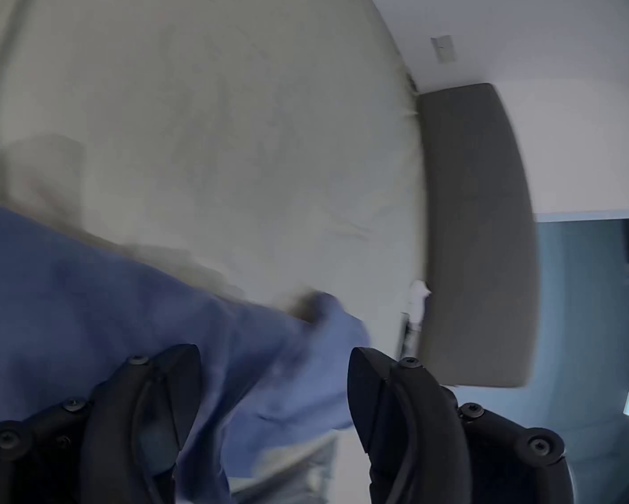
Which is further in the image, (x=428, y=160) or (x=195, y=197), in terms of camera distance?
(x=428, y=160)

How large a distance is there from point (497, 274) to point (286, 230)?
3.142ft

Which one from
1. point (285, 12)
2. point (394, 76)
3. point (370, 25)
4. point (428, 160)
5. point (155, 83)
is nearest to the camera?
point (155, 83)

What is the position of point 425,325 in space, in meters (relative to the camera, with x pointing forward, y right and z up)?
(0.924, 0.440, -0.288)

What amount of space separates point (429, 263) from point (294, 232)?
90.5 cm

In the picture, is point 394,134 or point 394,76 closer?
point 394,134

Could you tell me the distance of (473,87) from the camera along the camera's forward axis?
1053mm

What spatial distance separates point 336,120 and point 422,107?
1.245 meters

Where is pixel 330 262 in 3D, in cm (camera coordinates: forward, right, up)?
(29.7, 1.9, -1.2)

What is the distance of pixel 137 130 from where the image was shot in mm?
105

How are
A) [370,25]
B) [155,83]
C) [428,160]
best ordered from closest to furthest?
[155,83], [370,25], [428,160]

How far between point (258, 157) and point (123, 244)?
12.4cm

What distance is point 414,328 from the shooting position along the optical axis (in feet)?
2.521

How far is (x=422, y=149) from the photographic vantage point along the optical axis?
1088mm

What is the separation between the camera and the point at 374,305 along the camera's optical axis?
17.73 inches

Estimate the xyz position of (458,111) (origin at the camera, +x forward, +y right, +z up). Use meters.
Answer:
(1.080, 0.793, 0.716)

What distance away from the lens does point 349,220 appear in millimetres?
339

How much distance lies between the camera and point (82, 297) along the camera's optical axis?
78 millimetres

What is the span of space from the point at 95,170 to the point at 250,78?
15.1cm

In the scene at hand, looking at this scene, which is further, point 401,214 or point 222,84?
point 401,214

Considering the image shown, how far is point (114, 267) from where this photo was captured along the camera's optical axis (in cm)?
9.5

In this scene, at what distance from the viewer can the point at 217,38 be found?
0.142m

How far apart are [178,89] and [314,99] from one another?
18.4 centimetres
